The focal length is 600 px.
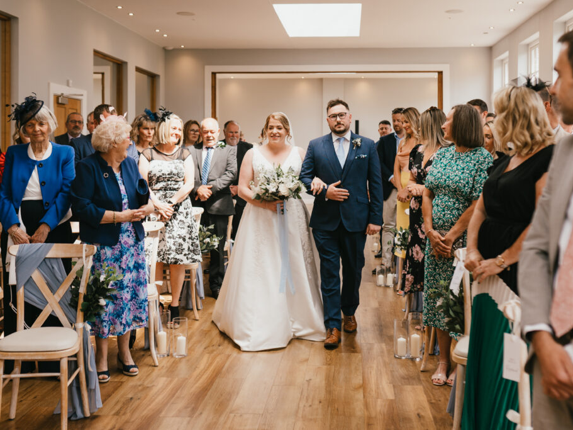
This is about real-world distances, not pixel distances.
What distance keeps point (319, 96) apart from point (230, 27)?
7613 millimetres

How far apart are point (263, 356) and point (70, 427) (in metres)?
1.59

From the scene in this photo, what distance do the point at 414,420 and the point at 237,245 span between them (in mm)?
2085

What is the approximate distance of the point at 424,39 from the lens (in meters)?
12.9

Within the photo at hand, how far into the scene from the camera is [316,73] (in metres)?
14.2

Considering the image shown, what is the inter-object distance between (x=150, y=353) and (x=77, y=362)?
3.78 ft

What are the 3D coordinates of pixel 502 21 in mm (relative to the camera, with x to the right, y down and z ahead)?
(4023, -3591, 11192)

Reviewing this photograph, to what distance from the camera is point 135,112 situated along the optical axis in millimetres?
12954

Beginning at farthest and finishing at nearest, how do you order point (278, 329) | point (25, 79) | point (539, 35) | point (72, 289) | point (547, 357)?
1. point (539, 35)
2. point (25, 79)
3. point (278, 329)
4. point (72, 289)
5. point (547, 357)

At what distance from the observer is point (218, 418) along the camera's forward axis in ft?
10.8

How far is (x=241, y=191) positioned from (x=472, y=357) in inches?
105

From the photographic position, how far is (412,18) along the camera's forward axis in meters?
10.8

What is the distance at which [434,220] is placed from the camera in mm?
3803

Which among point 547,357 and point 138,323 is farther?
point 138,323

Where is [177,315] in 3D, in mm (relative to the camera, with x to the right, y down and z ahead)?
(-972, 893, 5322)

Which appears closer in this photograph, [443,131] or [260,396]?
[260,396]

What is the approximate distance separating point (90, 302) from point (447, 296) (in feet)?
6.37

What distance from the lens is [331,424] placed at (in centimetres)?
323

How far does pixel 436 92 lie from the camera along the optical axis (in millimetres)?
19456

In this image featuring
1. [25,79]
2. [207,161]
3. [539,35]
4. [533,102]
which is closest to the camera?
[533,102]

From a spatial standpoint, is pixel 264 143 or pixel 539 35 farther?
pixel 539 35

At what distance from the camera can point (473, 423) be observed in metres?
2.65

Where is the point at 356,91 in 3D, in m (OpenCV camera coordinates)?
(2.25, -3.94, 19.19)
